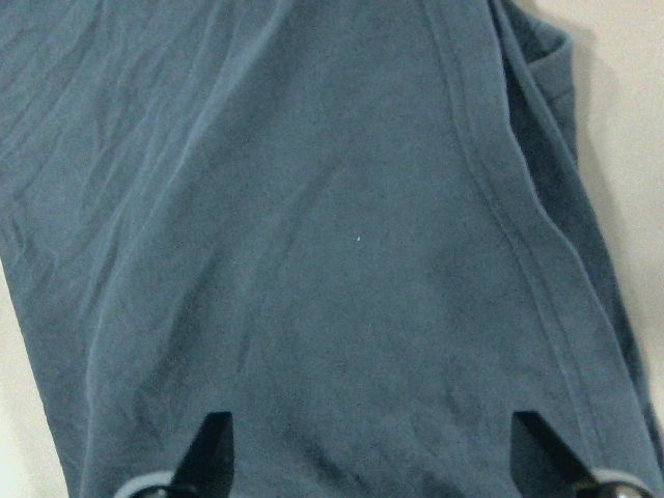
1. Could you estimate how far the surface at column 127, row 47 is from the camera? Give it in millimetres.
The distance between the lens and the surface at column 127, row 47 is 282 mm.
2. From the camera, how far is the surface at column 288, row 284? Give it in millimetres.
In this image, the depth of the surface at column 288, row 284 is roughly 239 mm.
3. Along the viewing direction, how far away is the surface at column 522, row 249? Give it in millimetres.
The range from the camera to the surface at column 522, row 249 is 197 mm.
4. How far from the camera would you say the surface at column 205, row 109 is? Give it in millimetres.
Along the camera's viewing axis, the surface at column 205, row 109 is 248 mm out.
